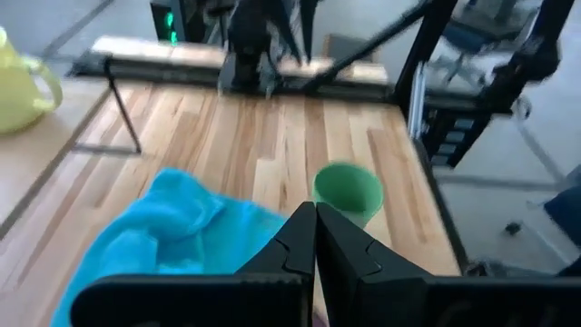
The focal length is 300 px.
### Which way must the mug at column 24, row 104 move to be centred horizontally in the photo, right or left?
right

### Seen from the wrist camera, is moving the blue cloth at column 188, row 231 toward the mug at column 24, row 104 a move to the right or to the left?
left

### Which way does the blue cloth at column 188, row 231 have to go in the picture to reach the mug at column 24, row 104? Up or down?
up

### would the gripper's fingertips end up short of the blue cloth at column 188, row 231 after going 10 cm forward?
Yes

